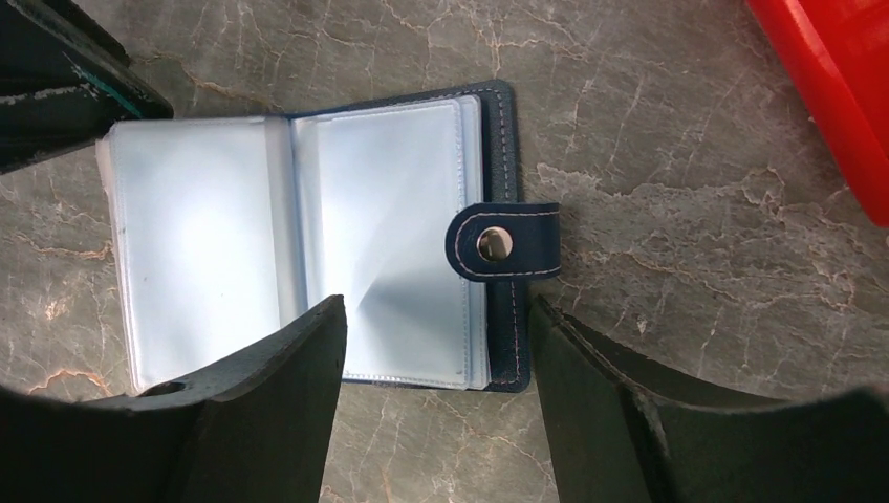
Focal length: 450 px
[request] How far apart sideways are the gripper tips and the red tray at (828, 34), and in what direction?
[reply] Right: 8.4 cm.
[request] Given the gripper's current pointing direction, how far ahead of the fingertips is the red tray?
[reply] 1.5 cm.
